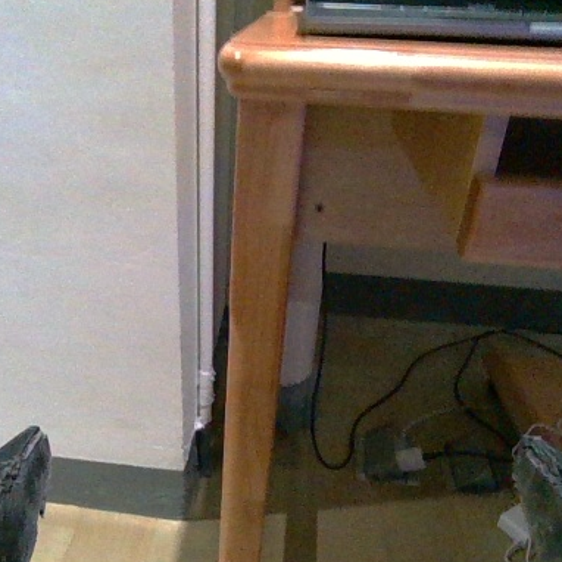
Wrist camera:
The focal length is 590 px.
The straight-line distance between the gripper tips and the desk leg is 274 millimeters.
